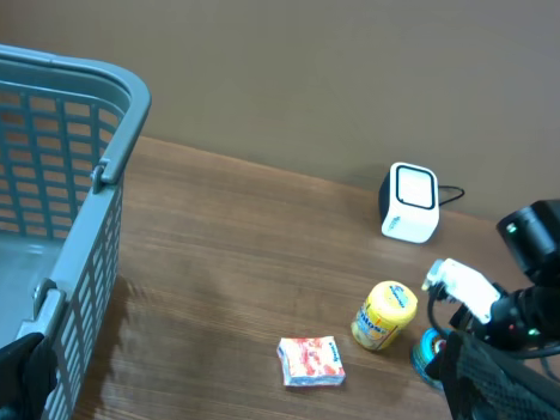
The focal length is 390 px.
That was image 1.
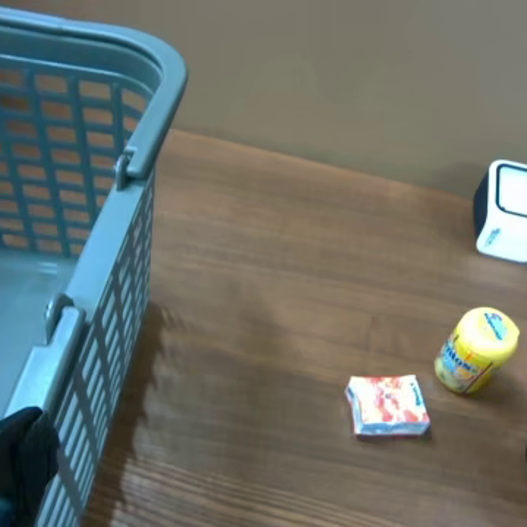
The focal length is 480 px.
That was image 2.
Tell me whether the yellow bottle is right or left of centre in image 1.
right
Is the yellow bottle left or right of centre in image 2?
right
